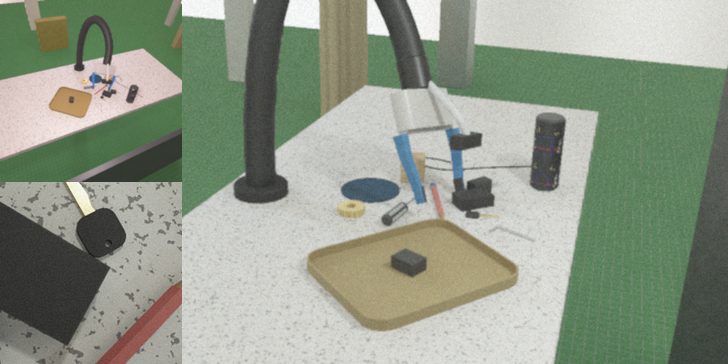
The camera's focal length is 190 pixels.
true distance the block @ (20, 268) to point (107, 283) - 4.7 cm.
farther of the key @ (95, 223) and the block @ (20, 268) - The key.
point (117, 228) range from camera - 10.5 cm.
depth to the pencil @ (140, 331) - 9.3 cm.
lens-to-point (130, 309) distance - 10.4 cm.
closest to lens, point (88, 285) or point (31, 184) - Point (88, 285).
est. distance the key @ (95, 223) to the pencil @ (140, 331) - 6.0 cm.
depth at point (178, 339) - 10.6 cm.
